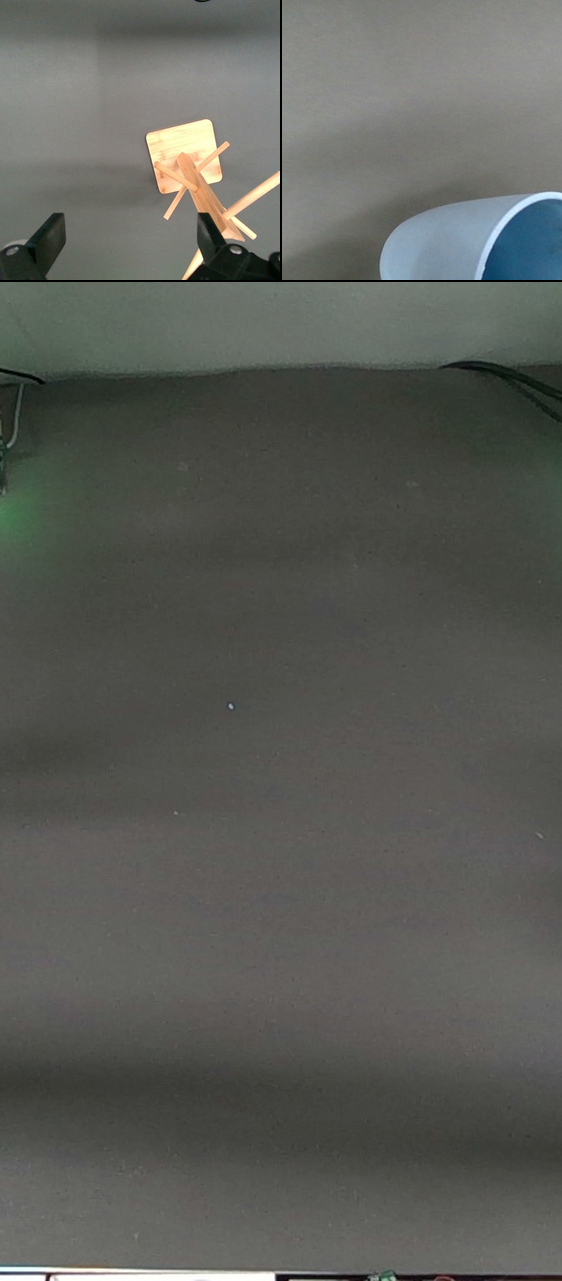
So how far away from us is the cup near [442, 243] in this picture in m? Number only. 0.144
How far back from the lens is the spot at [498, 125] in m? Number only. 0.302
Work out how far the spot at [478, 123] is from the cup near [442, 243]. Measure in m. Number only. 0.166
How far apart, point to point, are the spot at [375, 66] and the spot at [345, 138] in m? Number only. 0.055
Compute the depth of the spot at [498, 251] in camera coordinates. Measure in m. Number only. 0.204
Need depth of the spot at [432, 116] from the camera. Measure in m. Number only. 0.283
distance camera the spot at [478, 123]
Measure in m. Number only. 0.296
